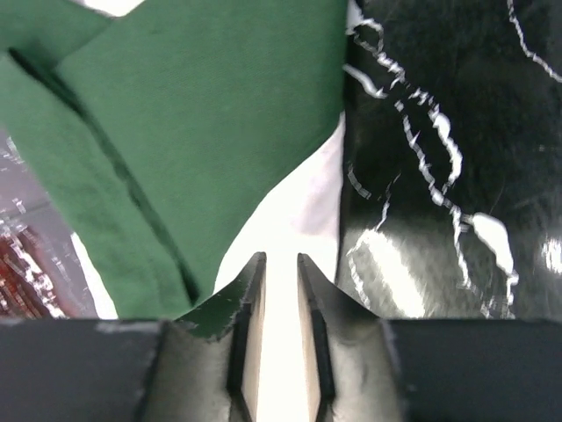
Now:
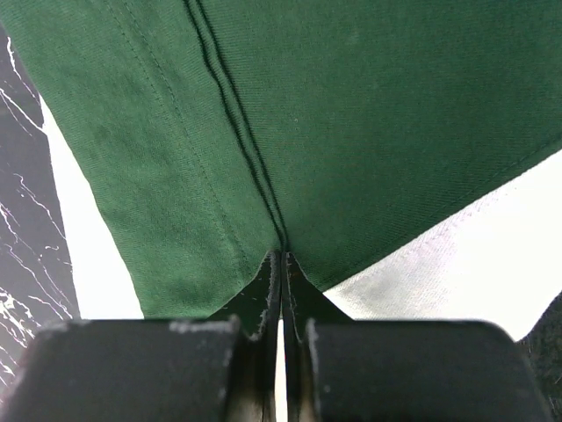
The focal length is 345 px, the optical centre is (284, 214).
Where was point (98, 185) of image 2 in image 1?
[87, 246]
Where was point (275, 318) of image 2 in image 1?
on the gripper
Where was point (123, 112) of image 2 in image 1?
[89, 203]
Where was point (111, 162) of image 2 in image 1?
[89, 232]
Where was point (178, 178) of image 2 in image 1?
[123, 237]
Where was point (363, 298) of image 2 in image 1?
hidden
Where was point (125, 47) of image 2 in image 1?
[82, 169]
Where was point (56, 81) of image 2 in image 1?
[56, 191]
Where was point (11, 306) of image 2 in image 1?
hidden
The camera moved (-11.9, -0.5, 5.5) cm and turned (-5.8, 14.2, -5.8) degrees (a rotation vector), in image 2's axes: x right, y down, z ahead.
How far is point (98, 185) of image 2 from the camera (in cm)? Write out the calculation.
Same point in image 1: (87, 246)
Lens distortion: small
Corrected for the turn = (87, 246) rotated by (5.8, -14.2, 5.8) degrees = (-49, 185)
Shift in x = -49 - 98 = -147 px
Pixels from centre = -49 - 284 = -333 px
Depth = (focal length * move right - pixels from centre * move ahead) / shift = (345 * (-11.9) - (-333) * 5.5) / (-147) = (-4105.5 - (-1831.5)) / (-147) = -2274 / (-147) = 15.5 cm
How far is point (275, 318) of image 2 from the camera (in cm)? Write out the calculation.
Same point in image 1: it moves with the camera, so can't triangulate
Depth ~ 8.3 cm
